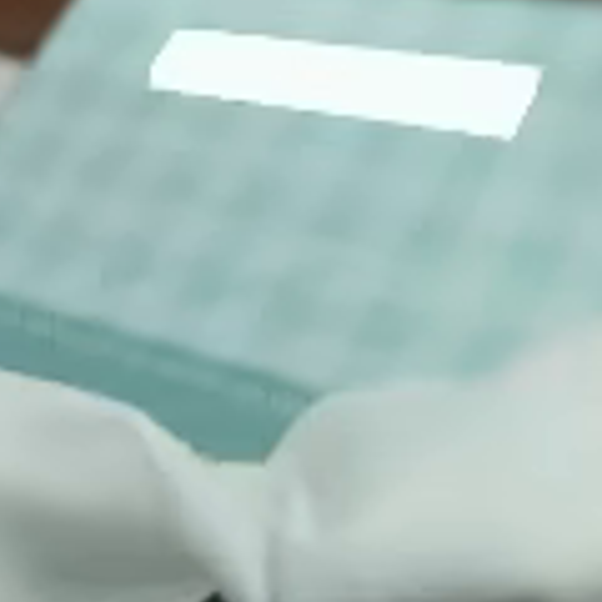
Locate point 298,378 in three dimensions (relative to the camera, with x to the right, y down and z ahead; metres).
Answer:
(-0.002, 0.051, 0.753)

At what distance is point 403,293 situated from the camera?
76.4cm

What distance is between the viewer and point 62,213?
2.917 feet

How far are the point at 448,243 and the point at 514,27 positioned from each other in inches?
7.18

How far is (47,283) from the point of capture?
85.8 centimetres

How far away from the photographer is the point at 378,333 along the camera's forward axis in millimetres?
754

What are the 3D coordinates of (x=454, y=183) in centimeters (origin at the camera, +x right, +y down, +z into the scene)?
(10.4, -8.0, 79.5)

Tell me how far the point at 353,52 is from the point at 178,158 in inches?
6.07

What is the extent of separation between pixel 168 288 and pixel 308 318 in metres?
0.11

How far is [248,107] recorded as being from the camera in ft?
2.92

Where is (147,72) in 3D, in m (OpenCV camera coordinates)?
(-0.125, -0.186, 0.948)

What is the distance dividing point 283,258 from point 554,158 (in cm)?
19.4

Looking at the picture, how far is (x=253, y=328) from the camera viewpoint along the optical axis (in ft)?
2.57

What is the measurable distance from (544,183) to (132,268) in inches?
11.68

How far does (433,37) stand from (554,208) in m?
0.18

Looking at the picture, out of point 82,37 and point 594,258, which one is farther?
point 82,37

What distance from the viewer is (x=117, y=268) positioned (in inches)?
33.26

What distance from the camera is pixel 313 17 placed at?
917mm

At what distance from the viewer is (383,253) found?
30.85 inches
